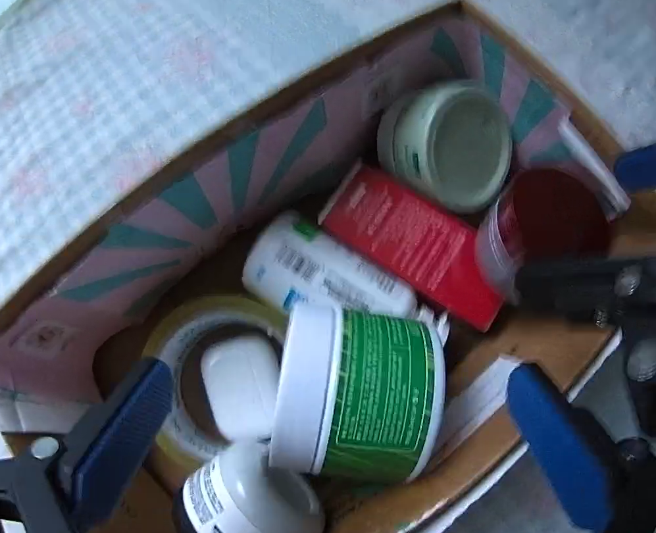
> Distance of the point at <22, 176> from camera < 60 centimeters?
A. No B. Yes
B
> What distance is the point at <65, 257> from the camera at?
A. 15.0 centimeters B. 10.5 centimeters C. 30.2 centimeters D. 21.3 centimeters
A
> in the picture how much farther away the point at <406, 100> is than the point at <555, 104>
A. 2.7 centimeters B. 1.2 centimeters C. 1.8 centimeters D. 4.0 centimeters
D
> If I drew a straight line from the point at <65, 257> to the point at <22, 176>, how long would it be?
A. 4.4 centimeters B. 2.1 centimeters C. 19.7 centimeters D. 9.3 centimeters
C
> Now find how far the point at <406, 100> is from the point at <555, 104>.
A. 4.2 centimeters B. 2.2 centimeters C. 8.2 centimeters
C
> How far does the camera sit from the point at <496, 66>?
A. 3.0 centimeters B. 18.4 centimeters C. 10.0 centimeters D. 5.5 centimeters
B
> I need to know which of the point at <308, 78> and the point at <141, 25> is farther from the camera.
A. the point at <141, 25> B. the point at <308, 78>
A
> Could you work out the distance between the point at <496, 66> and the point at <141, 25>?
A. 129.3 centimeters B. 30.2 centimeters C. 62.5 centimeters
B
